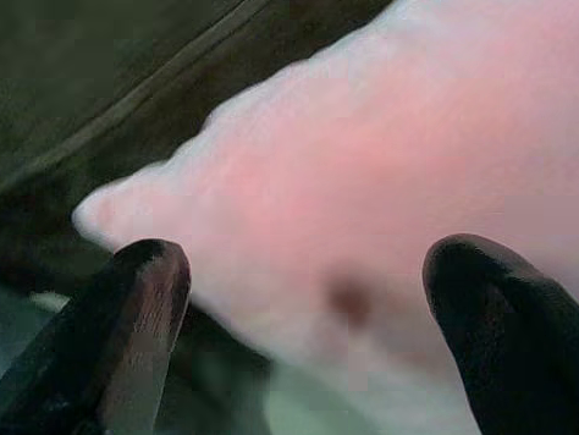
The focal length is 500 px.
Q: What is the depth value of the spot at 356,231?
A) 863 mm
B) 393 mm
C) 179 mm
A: C) 179 mm
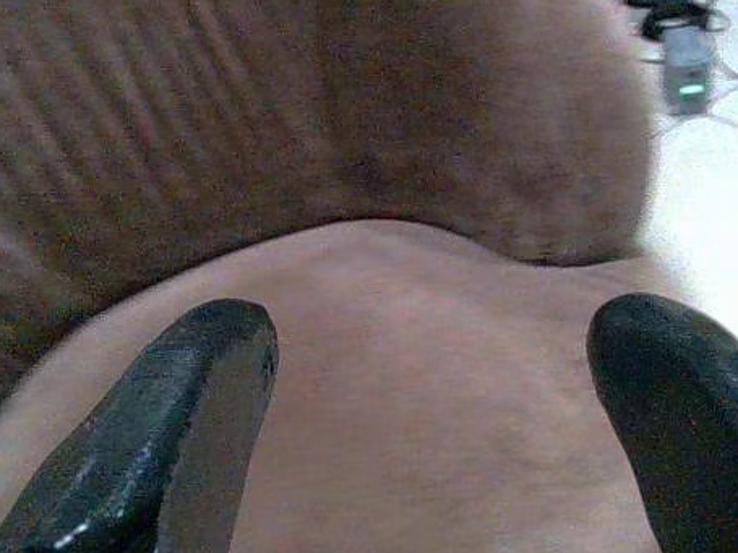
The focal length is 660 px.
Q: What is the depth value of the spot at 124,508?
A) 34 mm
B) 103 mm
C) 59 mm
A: C) 59 mm
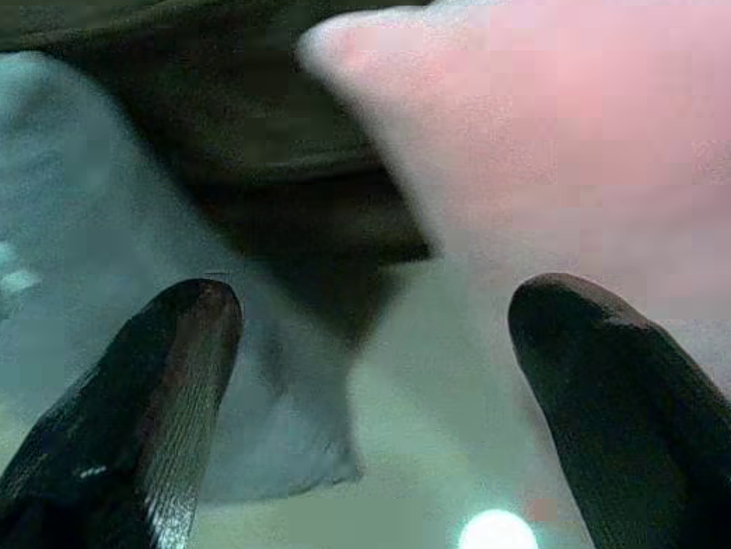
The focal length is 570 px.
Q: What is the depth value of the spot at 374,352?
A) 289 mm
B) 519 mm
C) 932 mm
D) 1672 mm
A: B) 519 mm
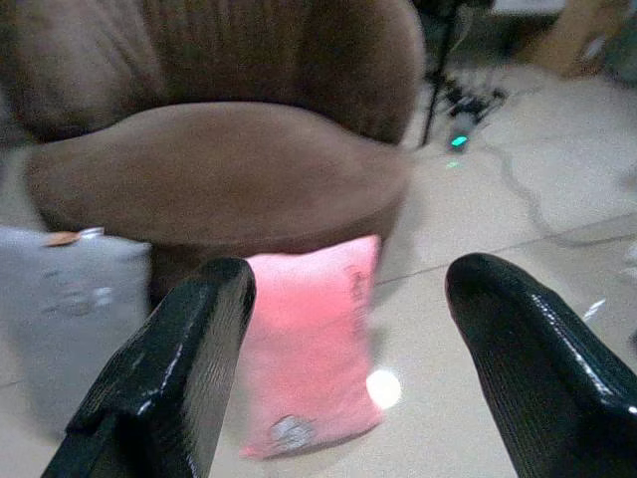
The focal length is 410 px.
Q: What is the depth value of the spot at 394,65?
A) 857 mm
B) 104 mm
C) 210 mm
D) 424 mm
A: A) 857 mm
